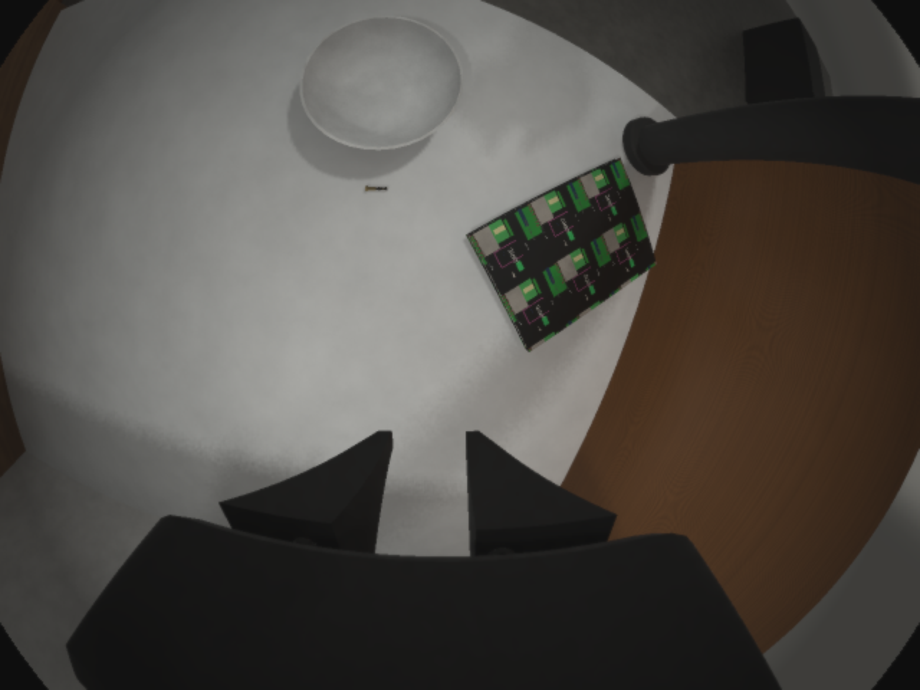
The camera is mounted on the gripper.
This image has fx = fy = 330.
Point the gripper at the book: going by the camera picture, up or down?
up

Moving forward 570 millimetres along where it's aimed, does the hand stay short of the book? (yes/no)
no

What's the sideways correction so the jaws line up with the book in millimetres? Roughly is fine. Say it as you would aloud.
one hundred forty-seven millimetres right

